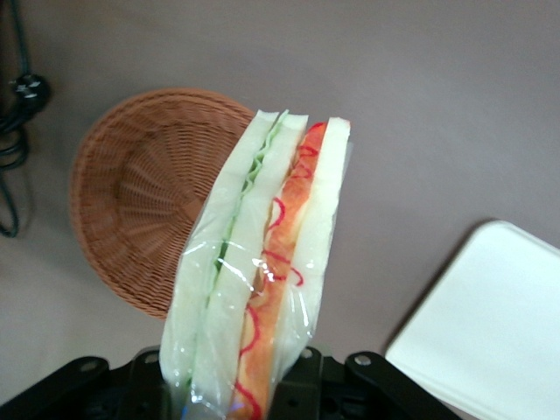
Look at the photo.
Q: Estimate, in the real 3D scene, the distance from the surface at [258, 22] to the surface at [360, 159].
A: 20.0 centimeters
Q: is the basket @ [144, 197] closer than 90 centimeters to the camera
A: yes
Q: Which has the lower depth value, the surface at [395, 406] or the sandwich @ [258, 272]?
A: the surface at [395, 406]
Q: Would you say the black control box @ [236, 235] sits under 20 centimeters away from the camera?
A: black control box not visible
